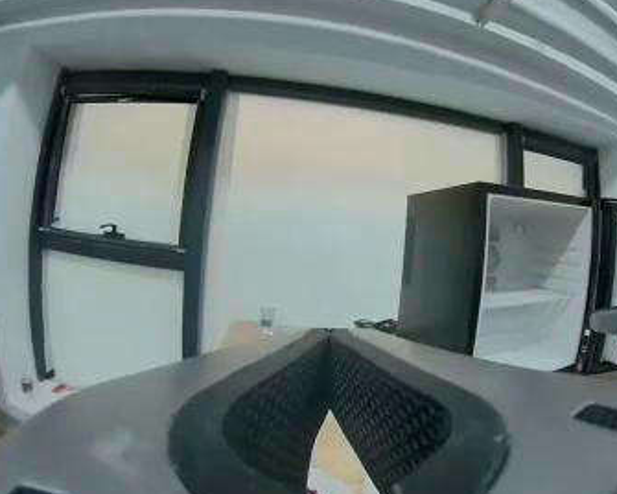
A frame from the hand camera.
Give the depth of the spot at pixel x=146, y=288 relative to the camera. In cm, please. A rough figure will do. -> Maybe 122 cm.
Which one is more distant from the lens: the spot at pixel x=96, y=67 or the spot at pixel x=135, y=6? -> The more distant is the spot at pixel x=96, y=67.
How far is the spot at pixel x=558, y=273 from me, looking through this camera (cm)? A rough figure will do. -> Maybe 63 cm.
